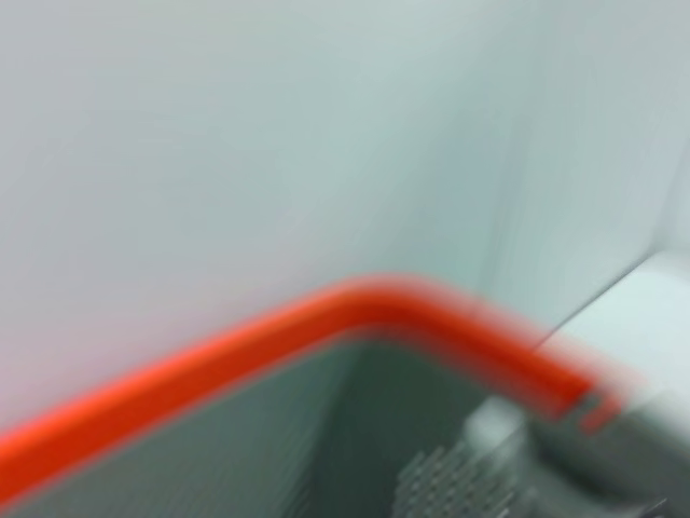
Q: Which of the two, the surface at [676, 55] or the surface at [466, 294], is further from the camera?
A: surface at [676, 55]
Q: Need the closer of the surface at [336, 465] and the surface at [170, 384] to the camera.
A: surface at [170, 384]
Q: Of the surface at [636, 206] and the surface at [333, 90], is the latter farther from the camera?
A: No
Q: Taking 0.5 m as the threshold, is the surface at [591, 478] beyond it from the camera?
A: No
